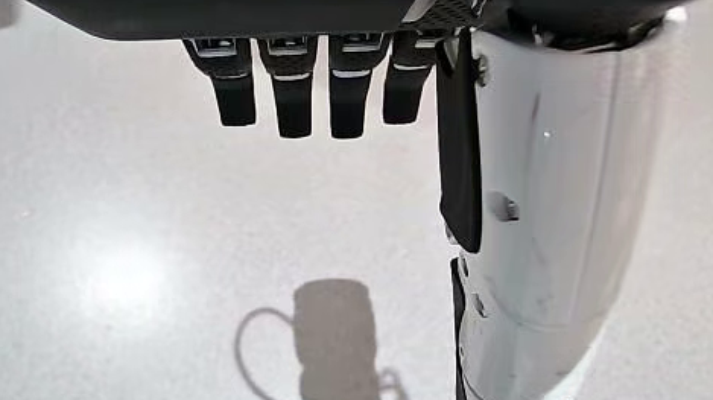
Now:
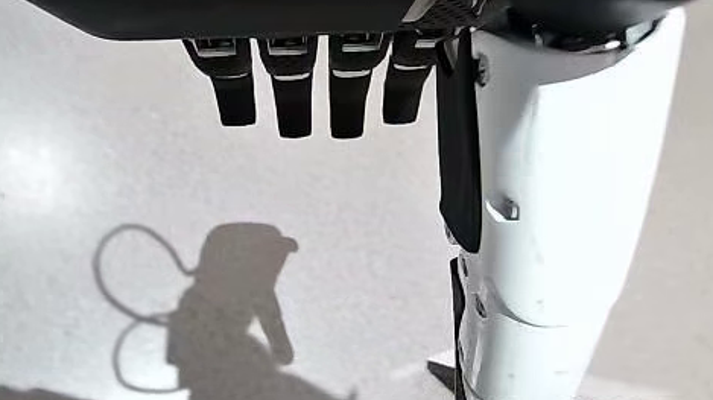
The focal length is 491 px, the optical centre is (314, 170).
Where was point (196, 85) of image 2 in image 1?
[264, 183]
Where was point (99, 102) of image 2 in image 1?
[180, 220]
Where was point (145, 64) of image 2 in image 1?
[214, 174]
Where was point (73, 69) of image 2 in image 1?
[152, 194]
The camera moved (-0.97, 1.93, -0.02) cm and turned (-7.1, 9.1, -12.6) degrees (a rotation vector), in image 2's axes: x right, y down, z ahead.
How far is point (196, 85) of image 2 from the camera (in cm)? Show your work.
Match in image 1: (264, 183)
Lens distortion: small
Corrected for the turn = (264, 183) rotated by (7.1, -9.1, 12.6) degrees = (188, 101)
Parallax in y = 101 - 85 = 16 px
Pixels from centre = 101 - 170 = -69 px
Depth = (focal length * move down - pixels from centre * move ahead) / parallax = (491 * 1.93 - (-69) * (-0.02)) / 16 = (947.63 - 1.38) / 16 = 946.25 / 16 = 59.1 cm
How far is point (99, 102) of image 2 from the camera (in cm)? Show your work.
Match in image 1: (180, 220)
Lens distortion: small
Corrected for the turn = (180, 220) rotated by (7.1, -9.1, 12.6) degrees = (91, 119)
Parallax in y = 119 - 102 = 17 px
Pixels from centre = 119 - 170 = -51 px
Depth = (focal length * move down - pixels from centre * move ahead) / parallax = (491 * 1.93 - (-51) * (-0.02)) / 17 = (947.63 - 1.02) / 17 = 946.61 / 17 = 55.7 cm
